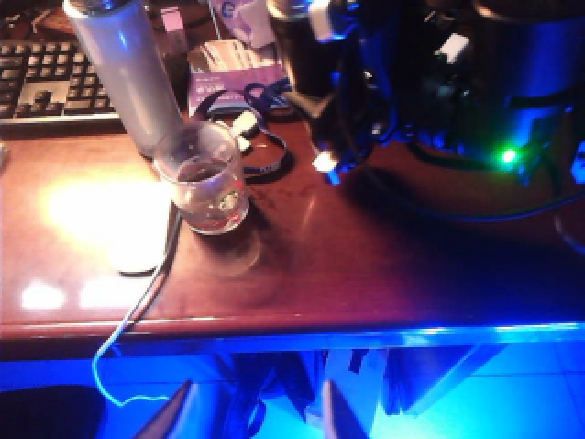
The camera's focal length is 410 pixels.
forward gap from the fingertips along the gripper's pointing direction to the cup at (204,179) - 30.0 centimeters
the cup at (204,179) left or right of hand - left
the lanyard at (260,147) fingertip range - 43.6 centimeters
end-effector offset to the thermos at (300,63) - 0.7 centimeters to the right; 3.2 centimeters up; 26.0 centimeters forward
